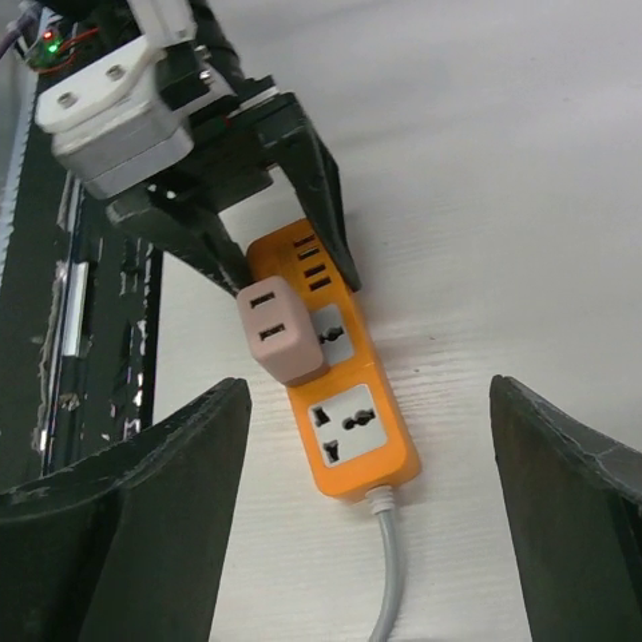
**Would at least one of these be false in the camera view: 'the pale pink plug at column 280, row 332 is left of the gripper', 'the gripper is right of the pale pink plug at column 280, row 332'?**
no

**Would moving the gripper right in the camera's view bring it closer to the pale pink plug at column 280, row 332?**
no

